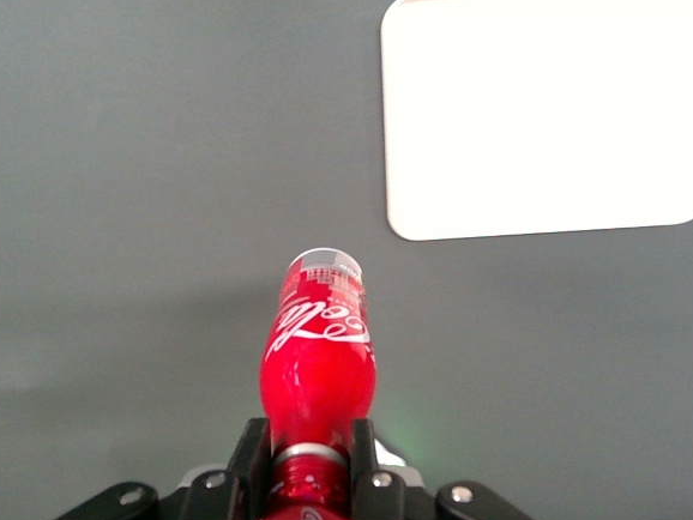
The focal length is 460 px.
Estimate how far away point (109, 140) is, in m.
0.531
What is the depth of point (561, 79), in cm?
50.6
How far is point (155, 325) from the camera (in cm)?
61.2
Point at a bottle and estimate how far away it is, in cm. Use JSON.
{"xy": [318, 362], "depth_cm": 17.3}
